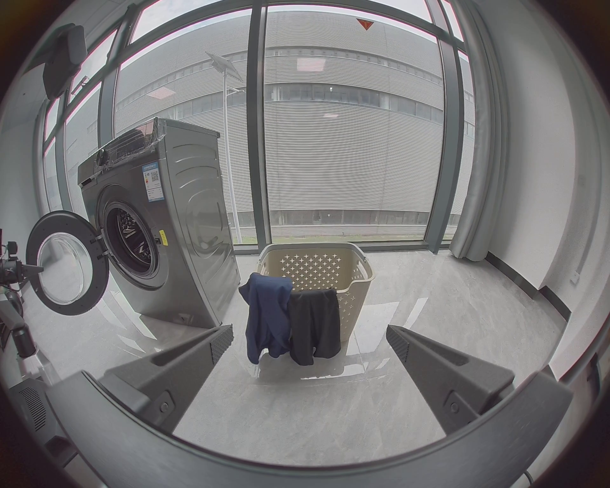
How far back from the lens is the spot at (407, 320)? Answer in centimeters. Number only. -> 69.4
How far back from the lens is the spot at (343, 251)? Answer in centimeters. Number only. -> 68.0
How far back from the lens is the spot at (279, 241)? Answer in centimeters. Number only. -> 133.0
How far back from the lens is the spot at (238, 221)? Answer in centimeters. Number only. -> 122.5
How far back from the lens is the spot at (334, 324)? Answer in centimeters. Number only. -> 47.1
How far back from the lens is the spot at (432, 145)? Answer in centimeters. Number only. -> 100.9
